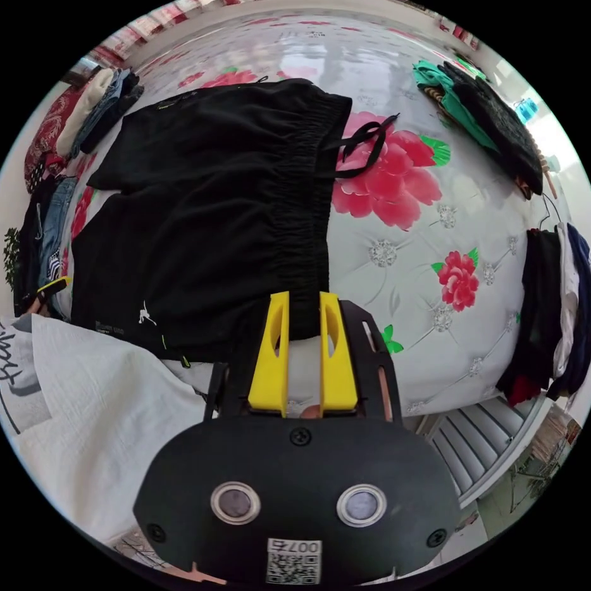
Which is closer to the camera if you compare the point at x=180, y=376 and the point at x=376, y=188? Reply in plain English.

Between the point at x=180, y=376 and the point at x=376, y=188, the one closer to the camera is the point at x=376, y=188.

Can you tell how far the point at x=260, y=160 is from the camera? Roughly is fine. Reply in plain English.

The z-distance from the camera to the point at x=260, y=160 is 164 mm.

How far from the point at x=214, y=331 is the point at x=260, y=160? Roughly is fine. Reply in plain English.

Measured in 3D, the distance from the point at x=260, y=160 to the point at x=214, y=331 is 200 mm.

Depth reading at the point at x=214, y=331? Roughly is fine. Reply in plain English.

The camera is separated from the point at x=214, y=331 by 184 mm.

I'd like the distance from the camera to the point at x=144, y=231. Roughly is fine. Reply in plain English.

The point at x=144, y=231 appears at a camera distance of 172 mm.

Give the depth of the point at x=159, y=221 relative to the camera. Roughly is fine. Reply in plain English.

The point at x=159, y=221 sits 171 mm from the camera.

